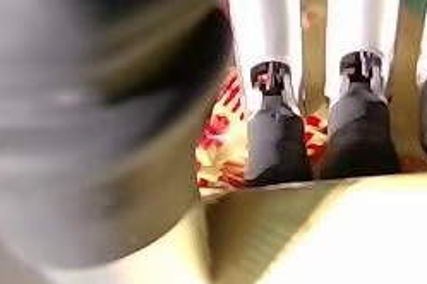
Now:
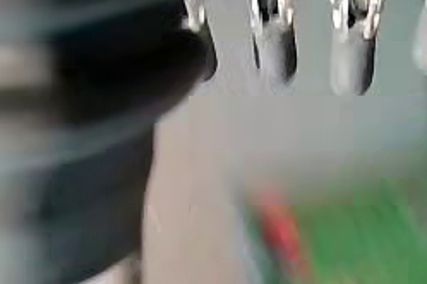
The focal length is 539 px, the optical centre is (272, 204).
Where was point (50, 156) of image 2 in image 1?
on the gripper
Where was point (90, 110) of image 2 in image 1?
on the gripper
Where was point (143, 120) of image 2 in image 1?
on the gripper
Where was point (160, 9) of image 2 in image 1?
on the gripper
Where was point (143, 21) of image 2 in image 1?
on the gripper
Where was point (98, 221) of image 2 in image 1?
on the gripper
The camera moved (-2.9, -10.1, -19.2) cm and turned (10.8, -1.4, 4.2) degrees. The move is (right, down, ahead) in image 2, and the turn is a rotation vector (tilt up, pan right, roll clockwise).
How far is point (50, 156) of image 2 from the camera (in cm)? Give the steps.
Same point in image 1: it moves with the camera, so can't triangulate
Estimated depth ≈ 5.8 cm
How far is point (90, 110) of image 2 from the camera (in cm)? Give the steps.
Same point in image 1: it moves with the camera, so can't triangulate
Estimated depth ≈ 5.8 cm
